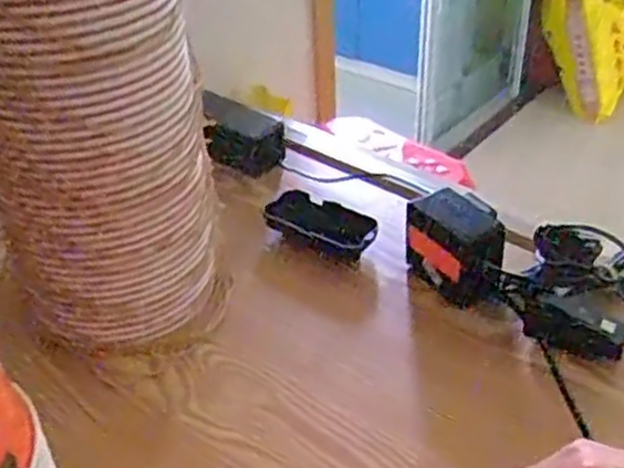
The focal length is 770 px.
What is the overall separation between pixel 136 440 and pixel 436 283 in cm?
27.7

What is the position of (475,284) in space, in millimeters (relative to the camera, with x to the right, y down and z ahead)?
(133, 42, 626)

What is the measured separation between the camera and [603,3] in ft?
7.680

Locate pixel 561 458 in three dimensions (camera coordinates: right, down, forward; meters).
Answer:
(0.099, 0.089, 0.305)

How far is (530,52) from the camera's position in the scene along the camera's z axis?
2.361 metres

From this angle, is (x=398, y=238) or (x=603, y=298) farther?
(x=398, y=238)

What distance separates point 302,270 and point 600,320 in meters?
0.256

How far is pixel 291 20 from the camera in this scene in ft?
5.784

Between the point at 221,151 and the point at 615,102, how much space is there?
7.098 ft

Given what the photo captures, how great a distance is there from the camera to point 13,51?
47.6 cm

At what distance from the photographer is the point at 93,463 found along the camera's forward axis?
532 mm

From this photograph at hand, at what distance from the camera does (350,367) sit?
61.1cm

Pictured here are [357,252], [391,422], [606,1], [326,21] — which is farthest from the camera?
[606,1]

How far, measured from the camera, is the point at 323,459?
21.00 inches

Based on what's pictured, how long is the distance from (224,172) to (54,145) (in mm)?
293

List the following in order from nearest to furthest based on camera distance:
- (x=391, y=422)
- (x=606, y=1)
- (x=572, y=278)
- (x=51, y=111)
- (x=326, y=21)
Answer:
(x=51, y=111) → (x=391, y=422) → (x=572, y=278) → (x=326, y=21) → (x=606, y=1)

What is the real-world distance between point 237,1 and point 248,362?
1257 mm

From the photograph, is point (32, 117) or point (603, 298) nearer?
point (32, 117)

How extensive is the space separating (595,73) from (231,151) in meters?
2.019

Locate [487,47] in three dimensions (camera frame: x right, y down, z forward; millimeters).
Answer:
(538, -573, 2338)

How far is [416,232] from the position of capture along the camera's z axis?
2.181ft

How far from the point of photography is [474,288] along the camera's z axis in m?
0.627

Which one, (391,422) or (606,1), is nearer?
(391,422)
